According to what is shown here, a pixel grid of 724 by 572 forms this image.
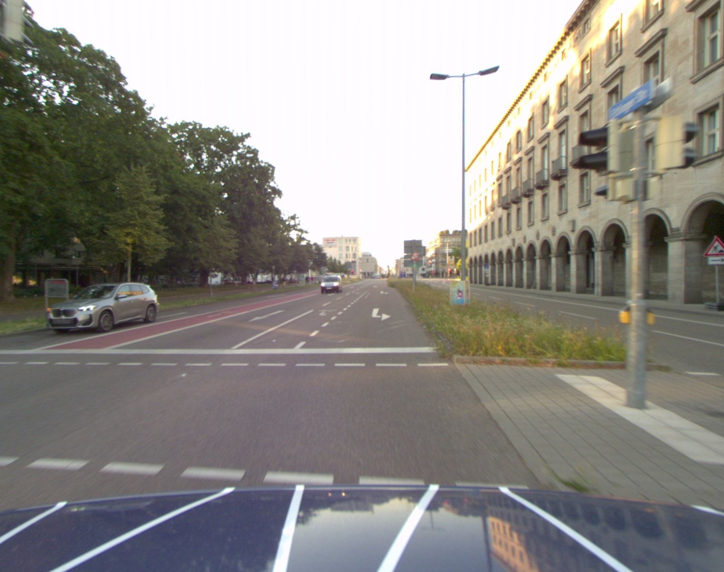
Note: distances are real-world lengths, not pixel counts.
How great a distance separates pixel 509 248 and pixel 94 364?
1912 inches

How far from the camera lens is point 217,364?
7.51 metres

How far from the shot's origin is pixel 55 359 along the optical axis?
805cm

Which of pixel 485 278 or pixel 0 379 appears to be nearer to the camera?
pixel 0 379

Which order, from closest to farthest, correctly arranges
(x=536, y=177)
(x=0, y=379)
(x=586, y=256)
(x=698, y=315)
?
1. (x=0, y=379)
2. (x=698, y=315)
3. (x=586, y=256)
4. (x=536, y=177)

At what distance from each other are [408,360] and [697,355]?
5.92m

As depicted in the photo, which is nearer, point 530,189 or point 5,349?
point 5,349

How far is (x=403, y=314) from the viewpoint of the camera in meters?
16.1

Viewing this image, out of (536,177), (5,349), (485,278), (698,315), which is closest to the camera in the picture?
(5,349)

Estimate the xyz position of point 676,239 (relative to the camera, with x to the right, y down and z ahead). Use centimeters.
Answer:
(1495, -224, 2216)

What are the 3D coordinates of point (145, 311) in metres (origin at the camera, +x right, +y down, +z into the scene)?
(-8.27, 0.96, 13.86)

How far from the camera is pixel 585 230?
3176 centimetres

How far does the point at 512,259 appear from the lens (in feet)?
167

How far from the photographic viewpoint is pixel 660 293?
29101mm

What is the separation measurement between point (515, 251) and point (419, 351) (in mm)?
42338

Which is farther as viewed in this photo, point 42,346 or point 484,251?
point 484,251

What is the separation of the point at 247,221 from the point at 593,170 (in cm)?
4289

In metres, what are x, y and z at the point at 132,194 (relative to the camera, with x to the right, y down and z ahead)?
(-11.88, -4.66, 18.68)

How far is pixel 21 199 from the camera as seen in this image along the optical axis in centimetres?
1315

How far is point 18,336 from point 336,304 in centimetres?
1518

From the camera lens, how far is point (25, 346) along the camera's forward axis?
987cm

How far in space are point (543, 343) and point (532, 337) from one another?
0.20 m

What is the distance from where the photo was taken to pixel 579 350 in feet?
23.6
